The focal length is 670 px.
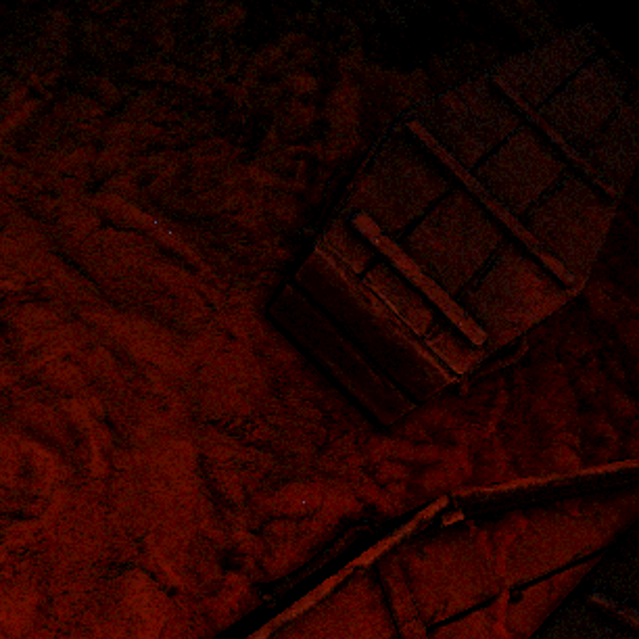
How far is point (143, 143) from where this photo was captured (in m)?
2.01

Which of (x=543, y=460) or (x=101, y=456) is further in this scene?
(x=543, y=460)

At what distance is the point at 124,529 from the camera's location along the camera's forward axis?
1.44 metres

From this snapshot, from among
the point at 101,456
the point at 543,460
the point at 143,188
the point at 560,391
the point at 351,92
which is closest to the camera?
the point at 101,456

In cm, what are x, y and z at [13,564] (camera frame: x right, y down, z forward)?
(-62, 50, 129)

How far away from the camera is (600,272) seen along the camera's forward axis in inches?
107

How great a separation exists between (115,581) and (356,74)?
77.8 inches

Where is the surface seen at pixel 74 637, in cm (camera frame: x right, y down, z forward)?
(-50, 65, 129)

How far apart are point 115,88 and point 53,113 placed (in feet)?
0.73

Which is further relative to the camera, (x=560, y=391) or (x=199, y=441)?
(x=560, y=391)

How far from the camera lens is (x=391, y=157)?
6.09ft

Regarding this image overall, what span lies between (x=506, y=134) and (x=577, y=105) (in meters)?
0.49

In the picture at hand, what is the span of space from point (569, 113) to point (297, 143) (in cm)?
97

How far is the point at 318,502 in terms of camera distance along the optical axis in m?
1.67

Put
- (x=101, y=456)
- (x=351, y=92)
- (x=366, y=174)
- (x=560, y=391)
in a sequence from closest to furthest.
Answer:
(x=101, y=456), (x=366, y=174), (x=560, y=391), (x=351, y=92)

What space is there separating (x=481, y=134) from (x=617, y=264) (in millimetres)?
1080

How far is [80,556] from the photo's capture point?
4.53 ft

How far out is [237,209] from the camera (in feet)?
6.73

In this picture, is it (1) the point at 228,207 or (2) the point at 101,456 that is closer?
(2) the point at 101,456

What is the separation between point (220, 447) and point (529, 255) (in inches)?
39.9

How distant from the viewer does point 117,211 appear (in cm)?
185

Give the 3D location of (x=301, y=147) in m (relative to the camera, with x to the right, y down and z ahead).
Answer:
(-0.06, -0.56, 2.27)

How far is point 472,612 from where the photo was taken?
1.70m
